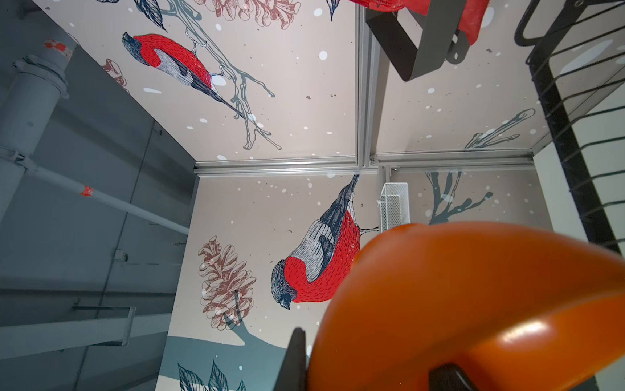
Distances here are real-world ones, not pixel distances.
Query: How far would I have to move to get from the spot at (423, 92) to the spot at (206, 143) in a straight line?
Result: ~57.6cm.
Query: Quick one: depth of the spot at (579, 8)?
Result: ~21.3cm.
Query: i need the depth for the spot at (212, 17)
Result: ~40.3cm.
